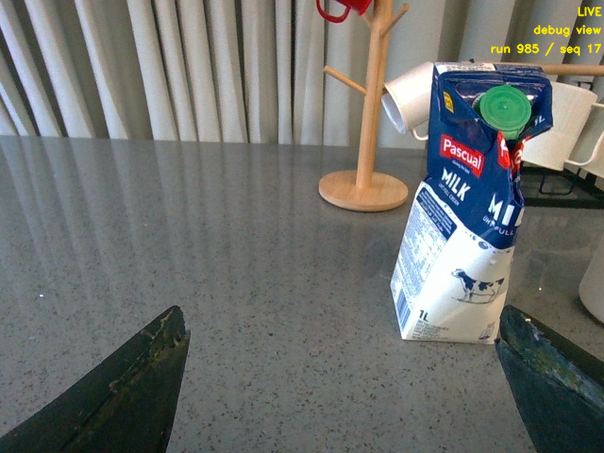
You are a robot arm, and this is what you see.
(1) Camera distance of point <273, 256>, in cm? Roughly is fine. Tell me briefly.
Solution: Point <273, 256> sits about 40 cm away.
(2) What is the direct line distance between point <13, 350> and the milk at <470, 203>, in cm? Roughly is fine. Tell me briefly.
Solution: It's about 34 cm.
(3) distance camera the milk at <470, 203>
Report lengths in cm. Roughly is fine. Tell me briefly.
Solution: The depth is 24 cm.
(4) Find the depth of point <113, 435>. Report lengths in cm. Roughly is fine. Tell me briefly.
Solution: Somewhere near 7 cm.
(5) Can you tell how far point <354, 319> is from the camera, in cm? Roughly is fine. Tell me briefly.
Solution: About 32 cm from the camera.
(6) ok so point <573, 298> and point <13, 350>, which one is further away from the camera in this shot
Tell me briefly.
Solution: point <573, 298>
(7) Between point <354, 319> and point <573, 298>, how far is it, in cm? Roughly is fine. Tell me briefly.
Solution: My estimate is 22 cm.
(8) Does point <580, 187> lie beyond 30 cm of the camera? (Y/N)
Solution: Y
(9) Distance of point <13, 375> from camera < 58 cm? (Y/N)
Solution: Y
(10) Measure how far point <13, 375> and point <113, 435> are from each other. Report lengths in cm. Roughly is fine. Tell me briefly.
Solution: Somewhere around 26 cm.
